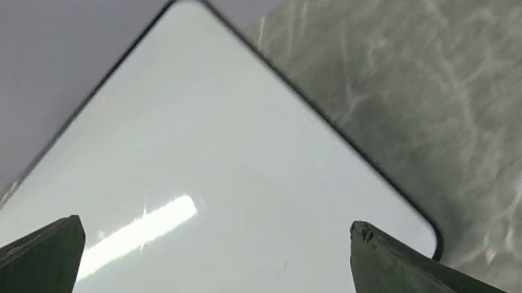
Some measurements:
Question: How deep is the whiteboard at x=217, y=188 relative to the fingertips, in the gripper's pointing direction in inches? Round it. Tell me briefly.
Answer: 6 inches along the approach axis.

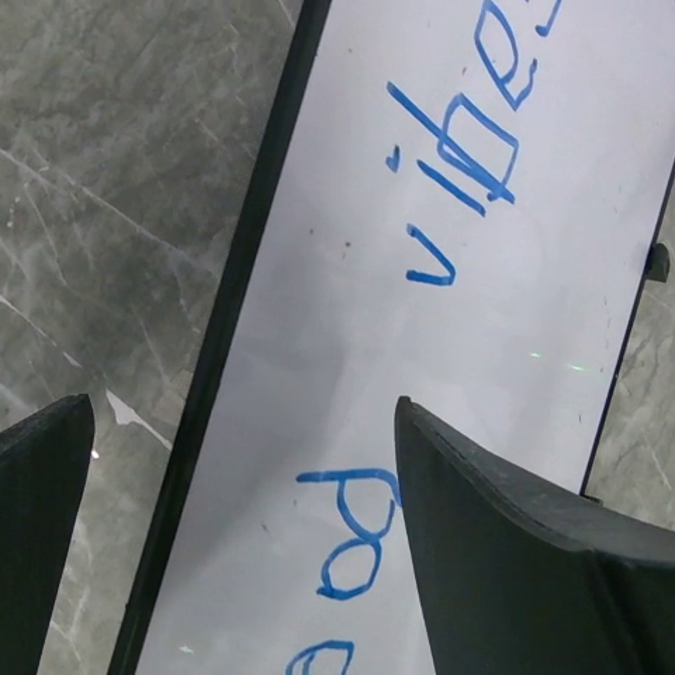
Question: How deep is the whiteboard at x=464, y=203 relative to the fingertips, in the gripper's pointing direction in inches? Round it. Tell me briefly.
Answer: 3 inches along the approach axis.

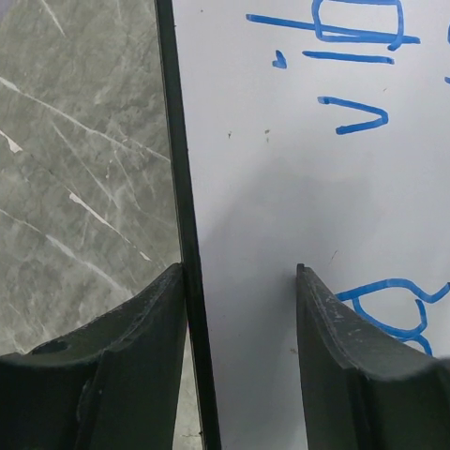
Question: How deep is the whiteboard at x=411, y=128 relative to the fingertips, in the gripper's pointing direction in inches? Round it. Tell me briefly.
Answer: 3 inches along the approach axis.

